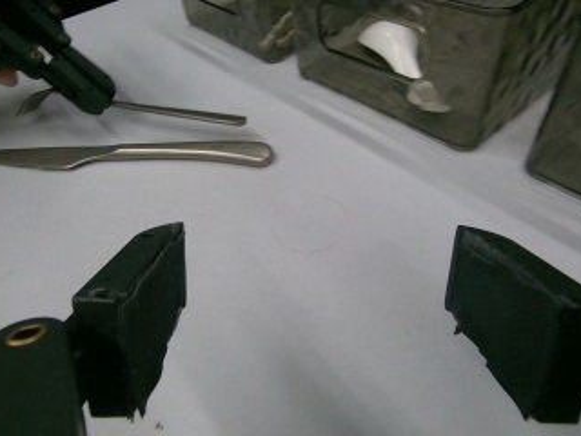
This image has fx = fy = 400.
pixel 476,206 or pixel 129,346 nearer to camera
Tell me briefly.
Looking at pixel 476,206 and pixel 129,346, what sits nearer the lens is pixel 129,346.
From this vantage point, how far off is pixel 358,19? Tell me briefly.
In this image, the depth of pixel 358,19 is roughly 0.349 m.
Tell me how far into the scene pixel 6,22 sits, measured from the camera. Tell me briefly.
Pixel 6,22 appears at a camera distance of 0.256 m.
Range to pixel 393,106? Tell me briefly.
The camera is separated from pixel 393,106 by 0.247 m.
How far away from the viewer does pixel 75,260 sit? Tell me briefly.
Pixel 75,260 is at a depth of 0.205 m.
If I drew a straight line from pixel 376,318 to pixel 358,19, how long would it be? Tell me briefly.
Pixel 376,318 and pixel 358,19 are 0.287 m apart.
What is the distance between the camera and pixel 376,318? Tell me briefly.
The distance between the lens and pixel 376,318 is 0.163 m.
